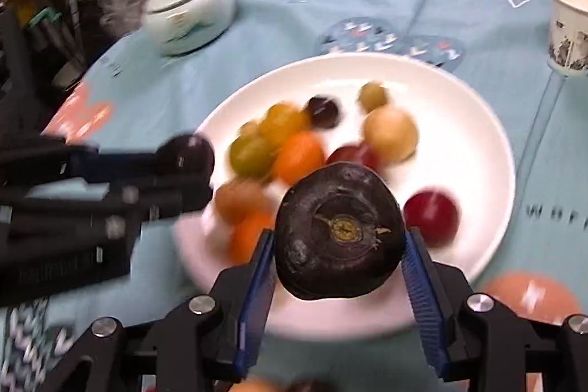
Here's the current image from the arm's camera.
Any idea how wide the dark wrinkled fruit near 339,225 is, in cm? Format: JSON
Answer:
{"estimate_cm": 4.2}
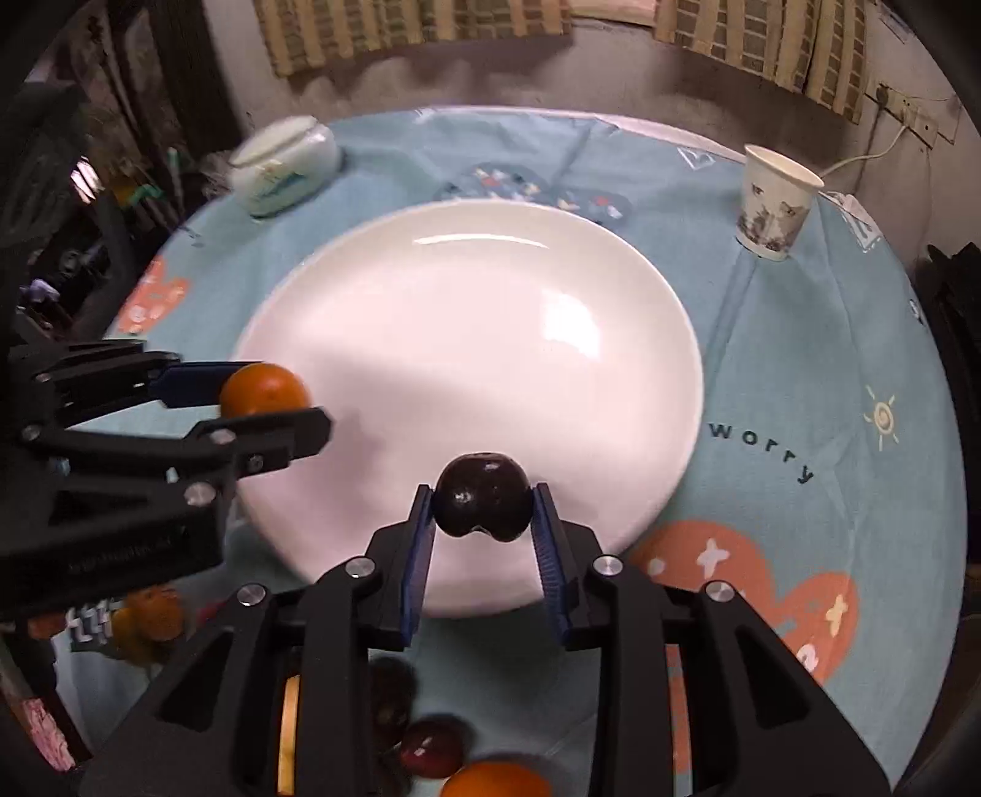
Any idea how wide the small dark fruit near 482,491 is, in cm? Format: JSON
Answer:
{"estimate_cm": 3.1}
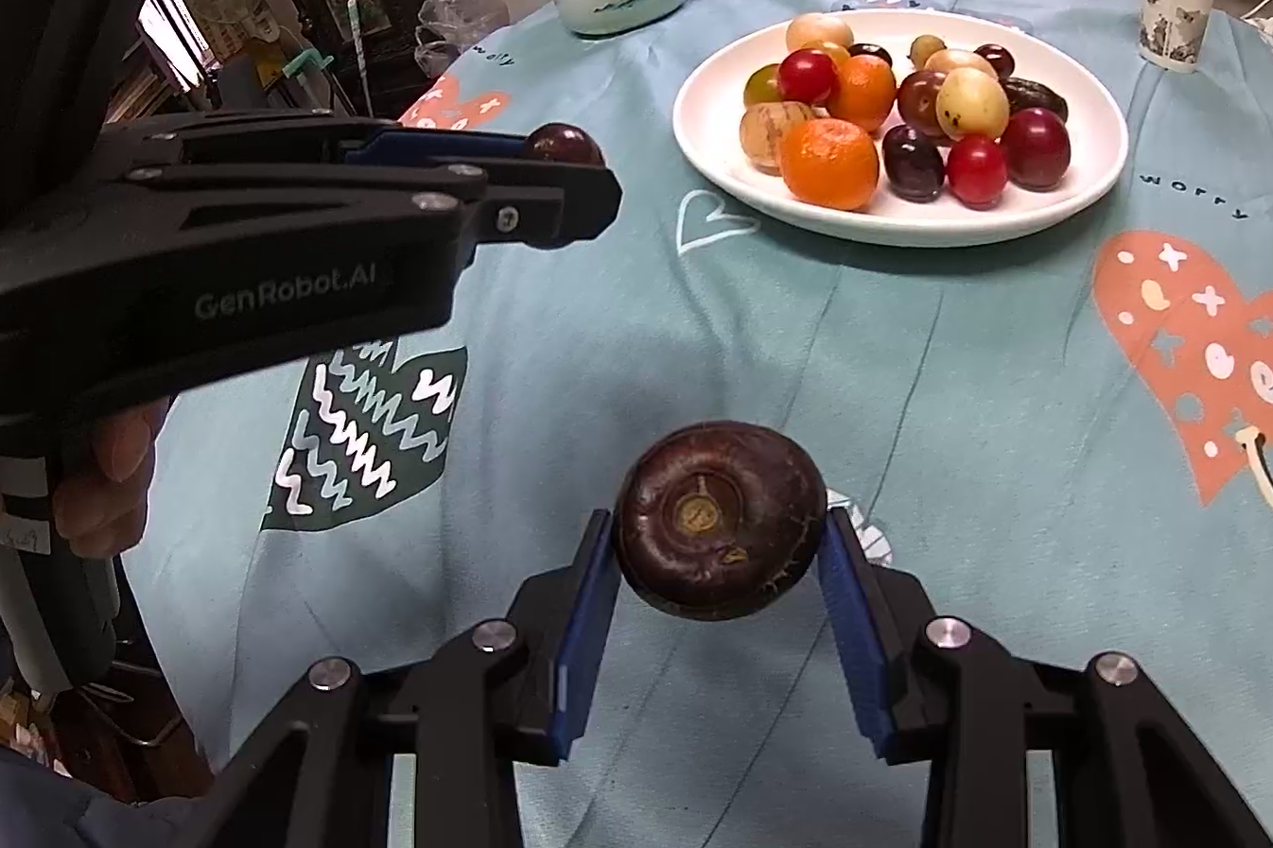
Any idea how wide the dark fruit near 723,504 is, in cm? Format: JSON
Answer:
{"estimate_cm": 4.0}
